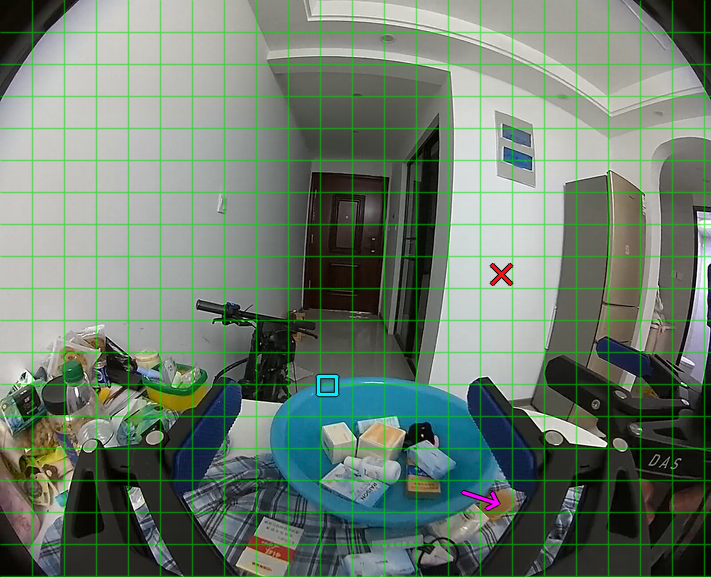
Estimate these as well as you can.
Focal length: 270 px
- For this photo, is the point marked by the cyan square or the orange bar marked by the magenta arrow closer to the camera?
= orange bar marked by the magenta arrow
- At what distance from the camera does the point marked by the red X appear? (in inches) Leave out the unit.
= 61.9
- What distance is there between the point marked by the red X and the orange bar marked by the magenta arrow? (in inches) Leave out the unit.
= 61.2
